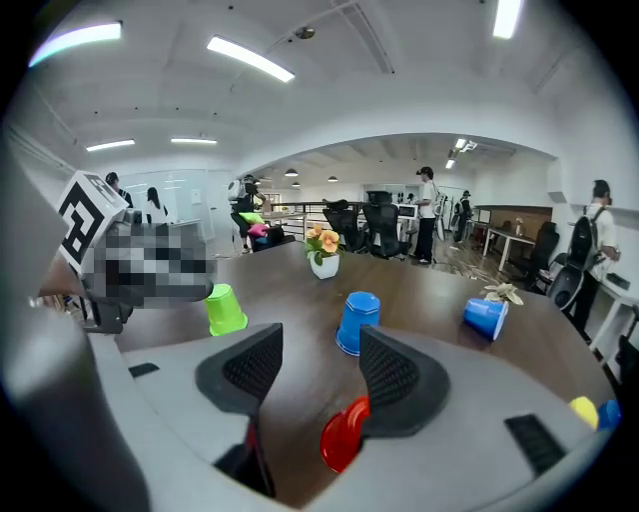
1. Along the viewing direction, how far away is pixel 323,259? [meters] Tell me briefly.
Pixel 323,259 sits about 0.40 meters away.
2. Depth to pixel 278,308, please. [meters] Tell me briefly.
About 0.30 meters from the camera.
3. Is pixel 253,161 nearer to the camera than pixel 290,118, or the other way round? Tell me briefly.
Going with pixel 290,118.
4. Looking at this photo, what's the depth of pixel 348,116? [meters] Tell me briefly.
I'd estimate 2.11 meters.
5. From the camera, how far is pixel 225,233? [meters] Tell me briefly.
Close to 4.31 meters.
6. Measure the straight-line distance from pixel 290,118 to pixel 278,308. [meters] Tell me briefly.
Just about 4.04 meters.
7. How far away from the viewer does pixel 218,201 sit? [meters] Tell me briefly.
The depth is 4.02 meters.
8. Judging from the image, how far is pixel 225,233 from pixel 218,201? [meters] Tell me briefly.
About 1.03 meters, straight-line.
